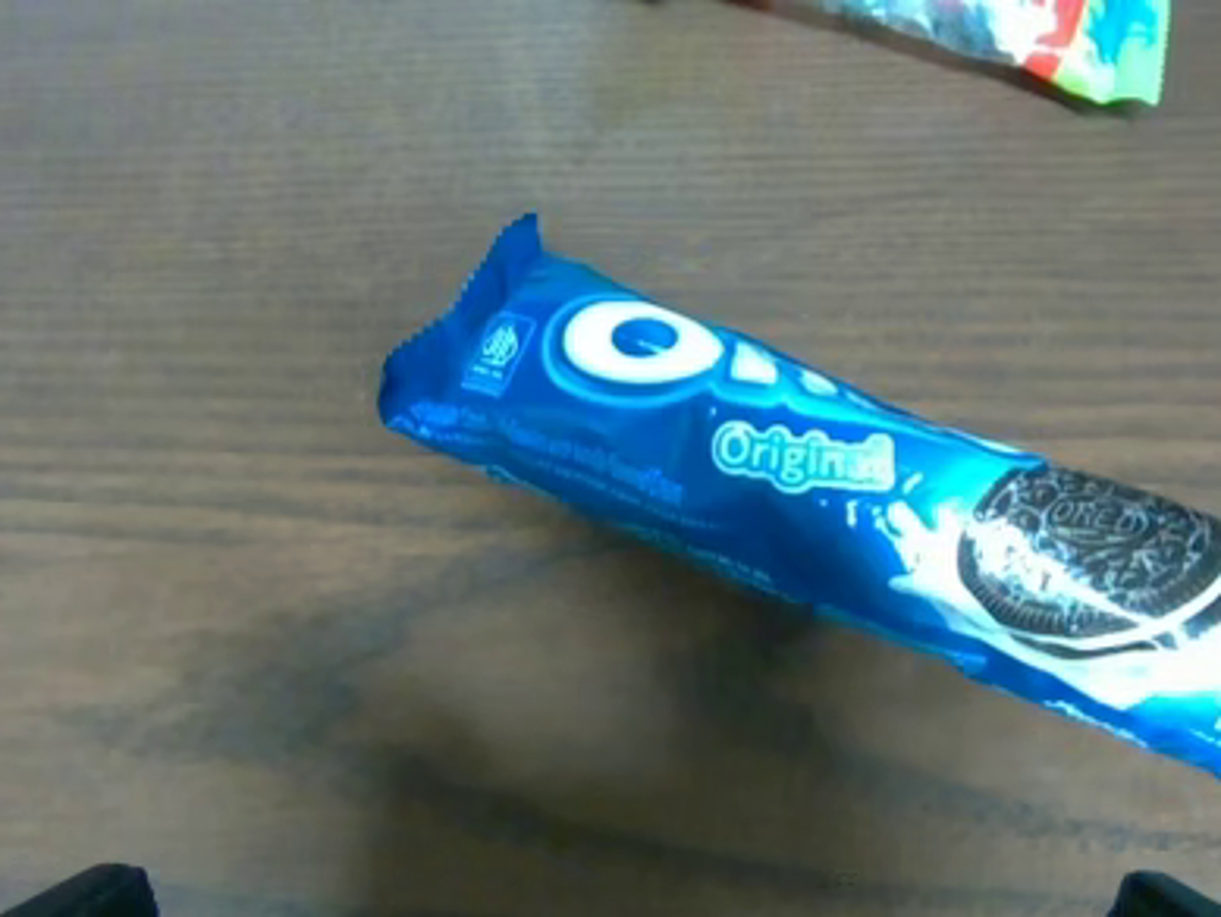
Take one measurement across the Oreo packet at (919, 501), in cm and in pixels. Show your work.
True size: about 3.7 cm
Edge pixels: (867, 626), (949, 432)
Size in the image = sqrt((949 - 867)^2 + (626 - 432)^2) = 211 px
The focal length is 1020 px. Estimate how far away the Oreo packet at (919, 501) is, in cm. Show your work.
Depth = focal length * true size / size in the image = 1020 * 3.7 / 211 = 17.9 cm
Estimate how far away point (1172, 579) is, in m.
0.167
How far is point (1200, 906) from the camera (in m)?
0.084
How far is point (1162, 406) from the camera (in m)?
0.226
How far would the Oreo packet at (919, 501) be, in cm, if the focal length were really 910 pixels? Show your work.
Depth = focal length * true size / size in the image = 910 * 3.7 / 211 = 16.0 cm
